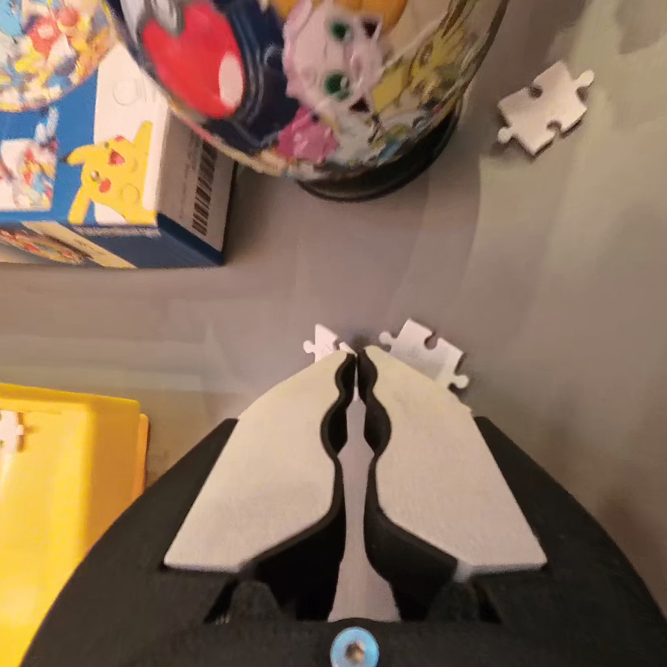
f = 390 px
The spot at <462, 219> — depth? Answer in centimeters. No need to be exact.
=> 18 cm
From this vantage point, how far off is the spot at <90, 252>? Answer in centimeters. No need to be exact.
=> 21 cm
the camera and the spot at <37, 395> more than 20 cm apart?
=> no
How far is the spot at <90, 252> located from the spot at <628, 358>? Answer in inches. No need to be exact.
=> 10 in
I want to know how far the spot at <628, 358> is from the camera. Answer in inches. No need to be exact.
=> 6 in
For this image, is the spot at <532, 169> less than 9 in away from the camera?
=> yes
